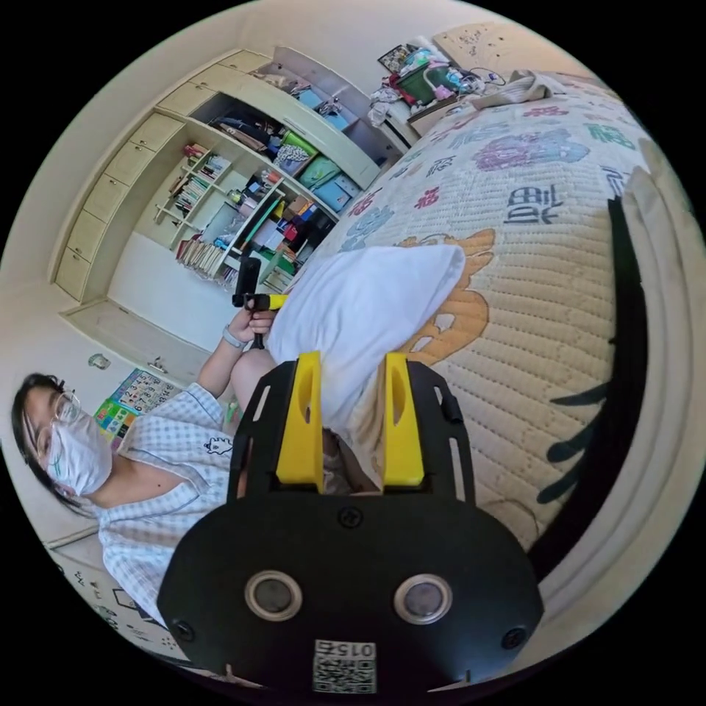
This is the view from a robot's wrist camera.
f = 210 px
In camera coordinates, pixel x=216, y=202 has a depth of 174 cm.
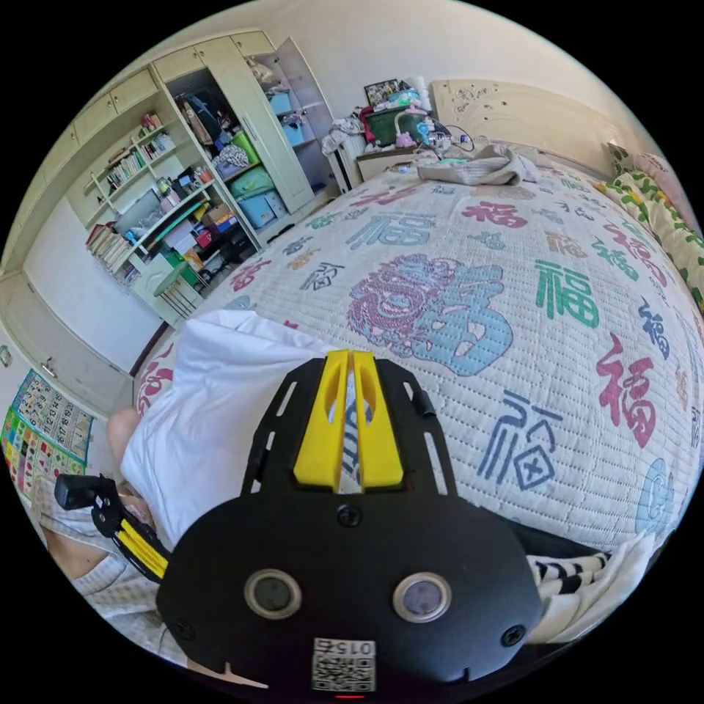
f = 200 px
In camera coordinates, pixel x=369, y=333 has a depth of 23 cm.
